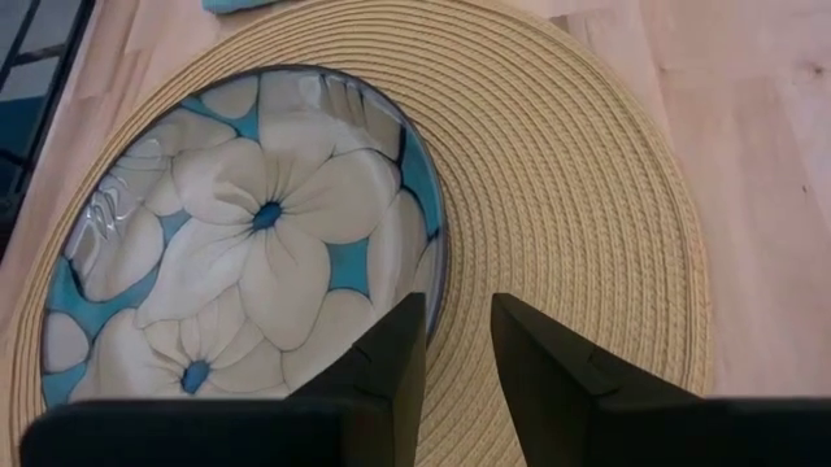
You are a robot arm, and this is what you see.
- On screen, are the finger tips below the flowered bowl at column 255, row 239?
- yes
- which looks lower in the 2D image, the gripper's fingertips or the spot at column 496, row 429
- the spot at column 496, row 429
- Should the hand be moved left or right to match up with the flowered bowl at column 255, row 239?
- left
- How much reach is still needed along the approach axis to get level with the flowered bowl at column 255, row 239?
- 4 in
